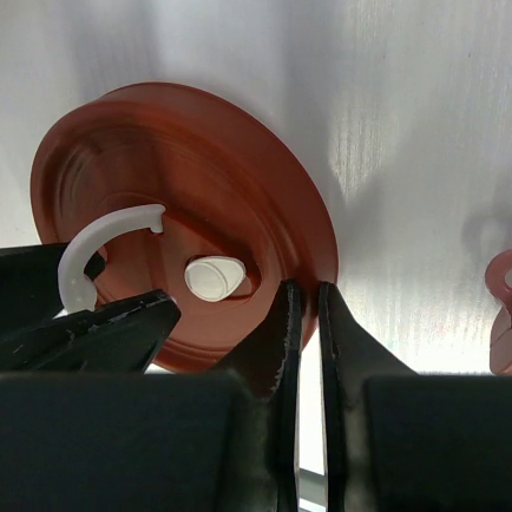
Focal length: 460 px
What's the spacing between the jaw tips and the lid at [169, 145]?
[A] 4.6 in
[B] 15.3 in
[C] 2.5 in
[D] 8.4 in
C

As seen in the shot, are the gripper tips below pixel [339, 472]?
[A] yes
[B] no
B

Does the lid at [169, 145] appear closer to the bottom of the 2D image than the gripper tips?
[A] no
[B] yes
A

